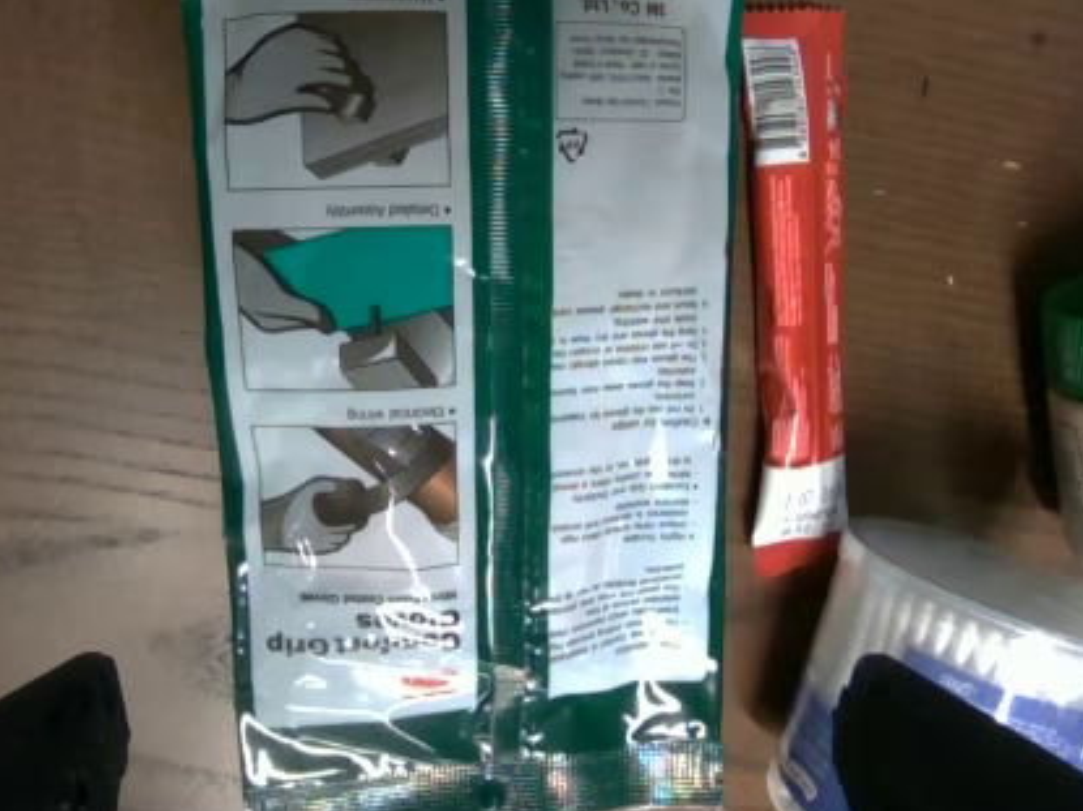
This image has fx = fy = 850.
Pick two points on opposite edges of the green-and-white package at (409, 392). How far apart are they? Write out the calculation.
Actual size ≈ 13.2 cm
Edges: (215, 392), (724, 392)
Size in the image = 724 - 215 = 509 px
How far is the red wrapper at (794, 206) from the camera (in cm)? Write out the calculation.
Actual size ≈ 15.5 cm
Edges: (794, 9), (794, 567)
Size in the image = 567 - 9 = 558 px
Distance from the camera = focal length · actual size / size in the image = 850 · 15.5 / 558 = 23.6 cm
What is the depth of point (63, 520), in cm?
21.6
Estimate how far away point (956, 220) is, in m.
0.247
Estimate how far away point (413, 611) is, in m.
0.222
